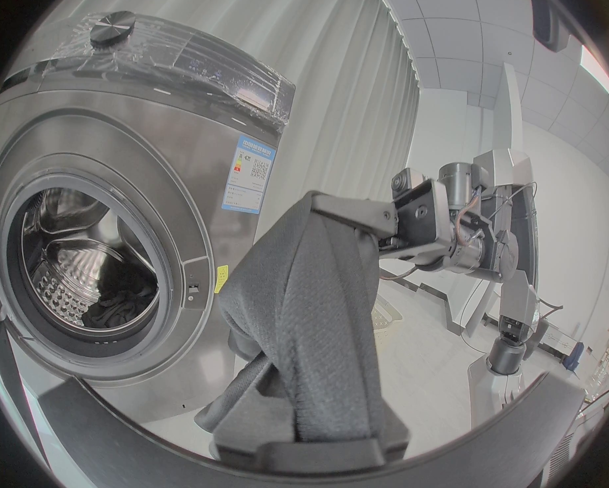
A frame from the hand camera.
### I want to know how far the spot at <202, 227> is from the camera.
~8.9 in

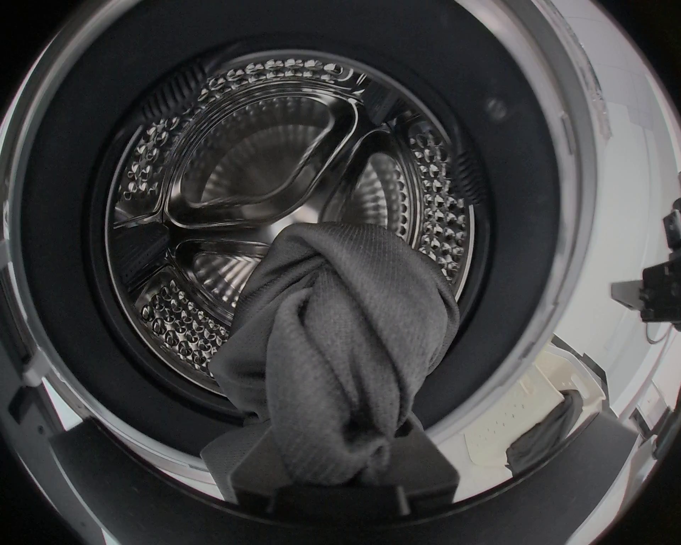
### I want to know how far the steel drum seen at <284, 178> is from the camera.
~10.9 in

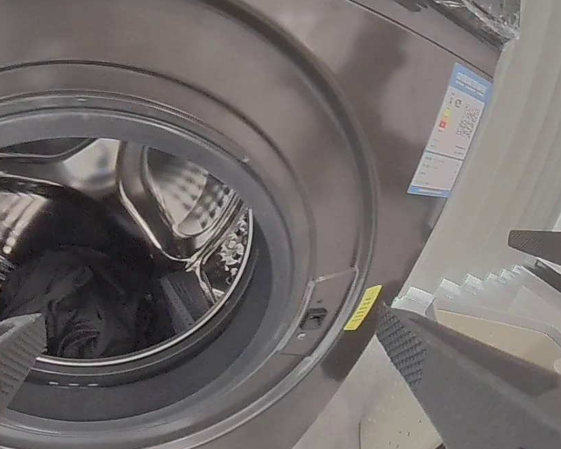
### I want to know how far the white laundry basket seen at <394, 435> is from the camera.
~25.6 in

